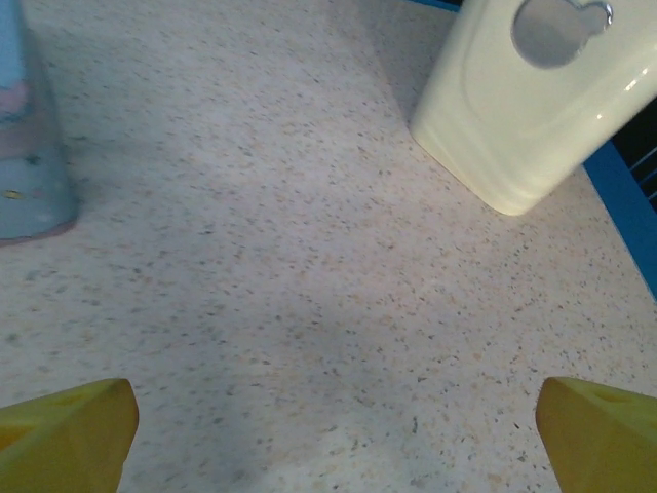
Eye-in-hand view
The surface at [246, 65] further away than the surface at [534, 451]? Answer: yep
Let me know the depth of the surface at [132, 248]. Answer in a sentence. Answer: I'd estimate 0.215 metres.
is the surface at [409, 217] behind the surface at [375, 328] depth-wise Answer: yep
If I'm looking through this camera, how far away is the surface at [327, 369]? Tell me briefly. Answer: Approximately 0.204 metres.
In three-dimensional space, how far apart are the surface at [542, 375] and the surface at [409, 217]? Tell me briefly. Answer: Estimated: 0.126 metres.
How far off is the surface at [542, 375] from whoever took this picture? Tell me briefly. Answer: 0.232 metres from the camera.
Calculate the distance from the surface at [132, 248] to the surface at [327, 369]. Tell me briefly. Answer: Best guess: 0.122 metres.
